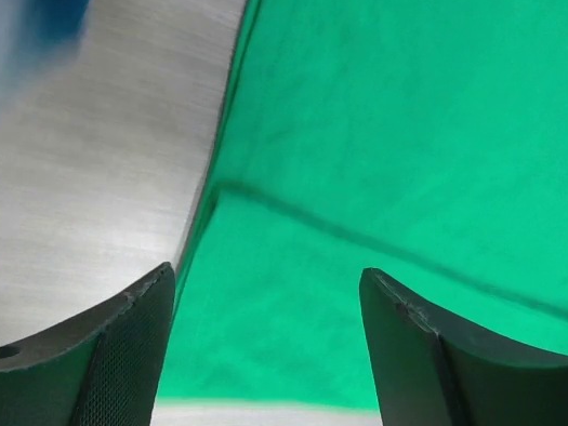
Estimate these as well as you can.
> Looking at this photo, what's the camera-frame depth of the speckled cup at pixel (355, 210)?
no speckled cup visible
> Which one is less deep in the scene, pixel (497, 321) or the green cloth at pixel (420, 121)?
the green cloth at pixel (420, 121)
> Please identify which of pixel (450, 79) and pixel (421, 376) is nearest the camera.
pixel (421, 376)
